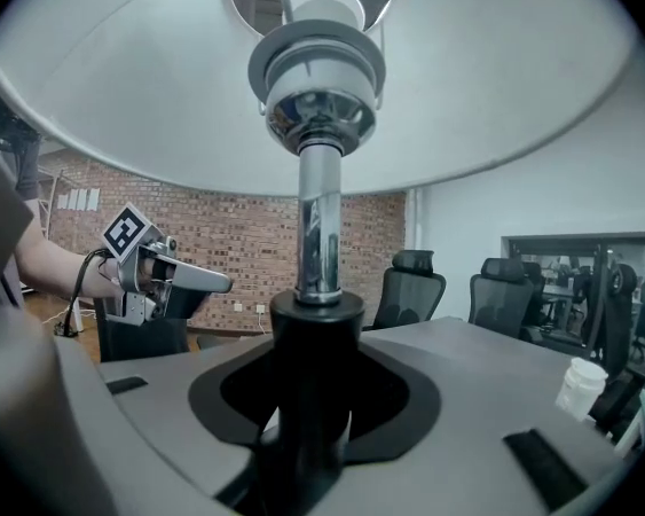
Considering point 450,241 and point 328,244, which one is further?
point 450,241

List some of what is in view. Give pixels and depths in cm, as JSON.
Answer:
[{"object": "shiny metal pole", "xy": [320, 221], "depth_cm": 6.7}]

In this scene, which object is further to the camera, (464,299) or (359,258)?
(359,258)

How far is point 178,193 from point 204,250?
737 millimetres

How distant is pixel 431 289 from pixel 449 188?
143.0 centimetres

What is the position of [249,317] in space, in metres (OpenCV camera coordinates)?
(-0.833, 0.685, 1.847)

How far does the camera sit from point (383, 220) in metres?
2.297

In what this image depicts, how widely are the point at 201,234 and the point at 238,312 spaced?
966mm

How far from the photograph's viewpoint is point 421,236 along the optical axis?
1897mm

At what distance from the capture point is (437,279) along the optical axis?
98.8 cm

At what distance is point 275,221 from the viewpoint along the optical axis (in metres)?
1.871

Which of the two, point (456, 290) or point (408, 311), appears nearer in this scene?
point (408, 311)

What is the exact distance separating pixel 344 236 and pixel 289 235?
2.245 ft

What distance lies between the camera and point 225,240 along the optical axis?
1.721 m

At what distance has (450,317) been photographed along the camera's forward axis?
0.942 metres

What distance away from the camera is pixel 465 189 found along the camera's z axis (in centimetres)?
146.3

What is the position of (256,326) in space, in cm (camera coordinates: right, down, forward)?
(-76.4, 80.1, 187.4)

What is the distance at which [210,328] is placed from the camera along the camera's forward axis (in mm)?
1723
